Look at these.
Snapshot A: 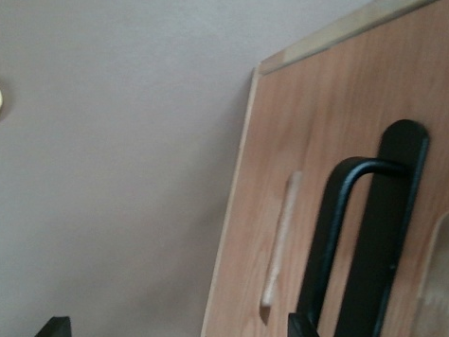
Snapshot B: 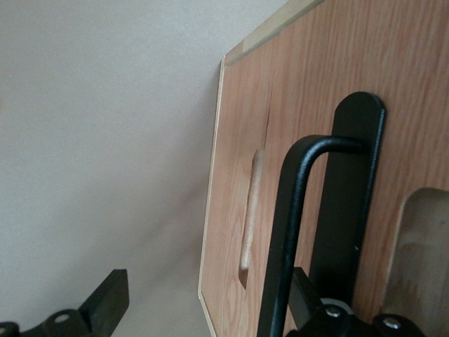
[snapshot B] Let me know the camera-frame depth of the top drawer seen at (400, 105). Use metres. 0.11 metres
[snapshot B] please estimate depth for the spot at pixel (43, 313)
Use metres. 0.34 metres
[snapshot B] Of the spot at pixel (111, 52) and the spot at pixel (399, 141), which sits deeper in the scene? The spot at pixel (111, 52)
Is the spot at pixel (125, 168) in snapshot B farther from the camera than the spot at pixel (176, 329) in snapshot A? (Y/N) N
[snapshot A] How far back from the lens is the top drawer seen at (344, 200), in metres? 0.17 metres
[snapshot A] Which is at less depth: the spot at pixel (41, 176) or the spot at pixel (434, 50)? The spot at pixel (434, 50)
